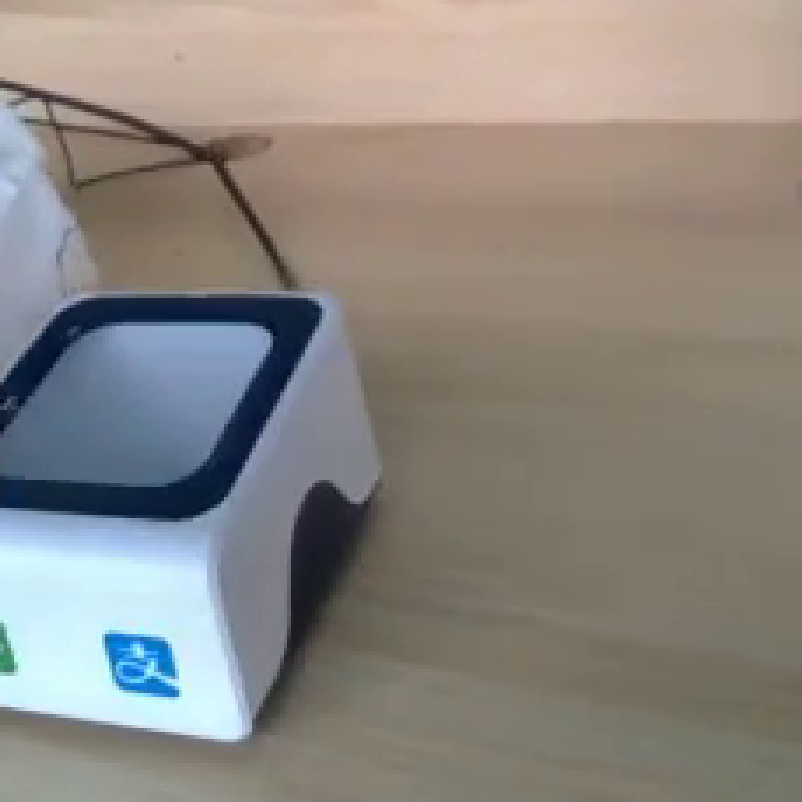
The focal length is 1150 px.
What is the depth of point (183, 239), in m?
0.578
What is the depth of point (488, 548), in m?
0.334
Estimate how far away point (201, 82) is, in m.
0.717
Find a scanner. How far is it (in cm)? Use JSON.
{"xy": [159, 513], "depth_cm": 26.5}
